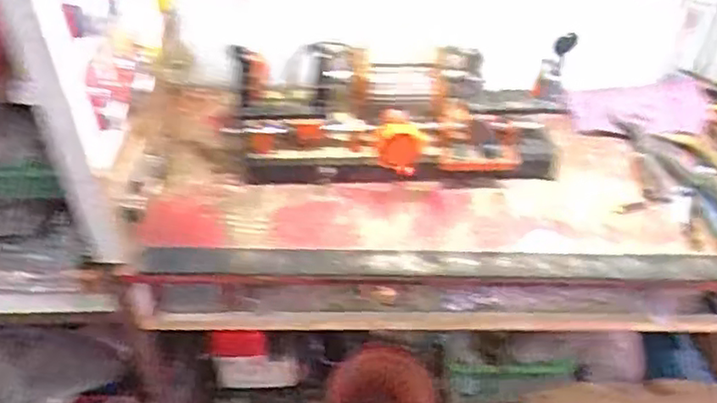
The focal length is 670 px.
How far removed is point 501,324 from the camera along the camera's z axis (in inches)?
40.12

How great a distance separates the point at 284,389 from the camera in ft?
4.15

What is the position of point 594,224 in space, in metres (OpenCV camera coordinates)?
(0.350, 0.034, 0.983)

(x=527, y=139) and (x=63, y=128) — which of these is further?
(x=527, y=139)

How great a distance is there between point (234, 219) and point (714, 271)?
666mm

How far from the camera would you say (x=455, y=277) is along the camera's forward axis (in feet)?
2.89

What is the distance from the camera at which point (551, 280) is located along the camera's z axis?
89.3 cm

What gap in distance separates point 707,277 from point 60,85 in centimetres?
84.4

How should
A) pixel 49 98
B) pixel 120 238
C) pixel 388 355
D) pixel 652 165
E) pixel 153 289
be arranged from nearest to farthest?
pixel 49 98 < pixel 120 238 < pixel 153 289 < pixel 652 165 < pixel 388 355

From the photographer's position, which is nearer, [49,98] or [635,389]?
[49,98]

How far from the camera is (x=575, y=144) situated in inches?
43.97

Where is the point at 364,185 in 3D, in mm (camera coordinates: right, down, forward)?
(9, -24, 989)

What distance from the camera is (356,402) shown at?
4.297 ft

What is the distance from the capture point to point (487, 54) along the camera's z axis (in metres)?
1.19

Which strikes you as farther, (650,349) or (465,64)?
(650,349)

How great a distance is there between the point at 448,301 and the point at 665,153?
0.44 metres

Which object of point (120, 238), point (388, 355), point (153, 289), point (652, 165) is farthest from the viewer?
point (388, 355)

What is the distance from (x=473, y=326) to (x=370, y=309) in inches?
6.19

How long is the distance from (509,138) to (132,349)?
0.78 meters

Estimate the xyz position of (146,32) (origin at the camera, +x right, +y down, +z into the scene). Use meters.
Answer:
(-0.276, -0.220, 0.877)

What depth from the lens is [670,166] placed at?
1053 millimetres

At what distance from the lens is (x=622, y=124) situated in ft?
3.76

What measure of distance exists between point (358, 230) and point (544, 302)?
31.2 centimetres
